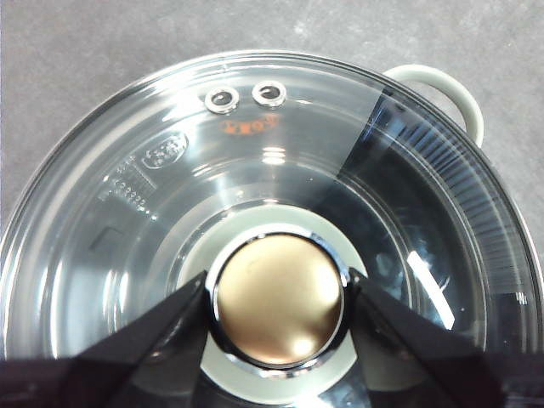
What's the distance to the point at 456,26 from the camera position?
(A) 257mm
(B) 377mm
(B)
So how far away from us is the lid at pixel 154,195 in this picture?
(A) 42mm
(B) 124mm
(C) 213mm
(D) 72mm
(C)
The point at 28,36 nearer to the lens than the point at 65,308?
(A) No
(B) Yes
(A)
